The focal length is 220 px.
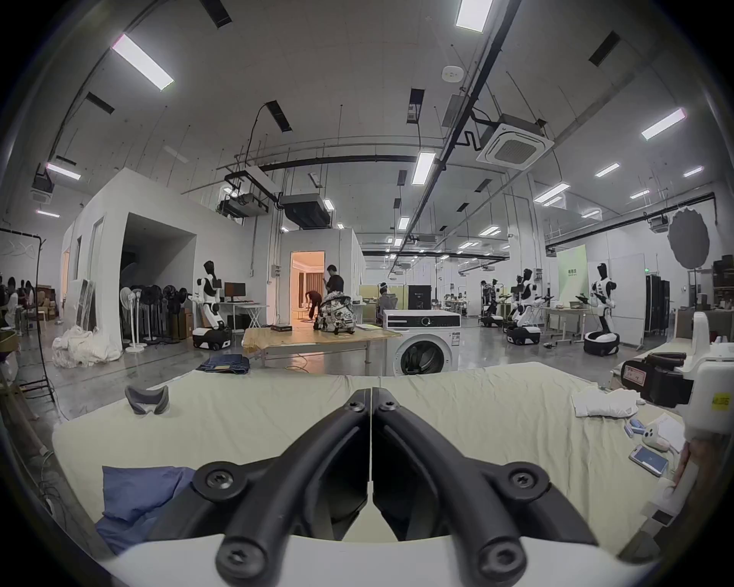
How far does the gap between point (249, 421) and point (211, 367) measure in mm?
584

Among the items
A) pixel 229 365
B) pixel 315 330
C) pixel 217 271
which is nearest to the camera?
pixel 229 365

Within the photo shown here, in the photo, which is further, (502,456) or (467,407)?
(467,407)

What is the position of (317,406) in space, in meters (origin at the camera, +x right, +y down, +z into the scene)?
(-0.186, 0.421, 0.734)

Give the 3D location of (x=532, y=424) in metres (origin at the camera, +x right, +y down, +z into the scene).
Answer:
(0.551, 0.436, 0.502)

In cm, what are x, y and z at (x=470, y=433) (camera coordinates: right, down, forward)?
(32.2, 43.5, 54.1)

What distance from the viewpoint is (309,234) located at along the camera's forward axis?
6.173m

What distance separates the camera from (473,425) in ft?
1.908

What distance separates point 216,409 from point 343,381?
608 mm

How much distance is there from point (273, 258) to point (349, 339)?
540.3cm

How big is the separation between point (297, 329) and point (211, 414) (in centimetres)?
109.6

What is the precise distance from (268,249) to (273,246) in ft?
0.998

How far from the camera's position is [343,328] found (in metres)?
1.518

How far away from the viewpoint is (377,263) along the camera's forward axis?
271.15 inches

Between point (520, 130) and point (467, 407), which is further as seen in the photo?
point (520, 130)

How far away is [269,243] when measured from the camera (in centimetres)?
563.5

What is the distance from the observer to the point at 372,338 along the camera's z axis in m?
1.337

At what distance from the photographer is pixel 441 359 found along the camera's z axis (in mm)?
1567

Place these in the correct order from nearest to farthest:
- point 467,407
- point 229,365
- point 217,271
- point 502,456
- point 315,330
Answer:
point 502,456
point 467,407
point 229,365
point 315,330
point 217,271

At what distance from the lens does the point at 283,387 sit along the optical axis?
0.871 metres

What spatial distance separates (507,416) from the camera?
59.3cm

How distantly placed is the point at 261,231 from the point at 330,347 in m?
5.503

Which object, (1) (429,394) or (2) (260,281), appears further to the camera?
(2) (260,281)
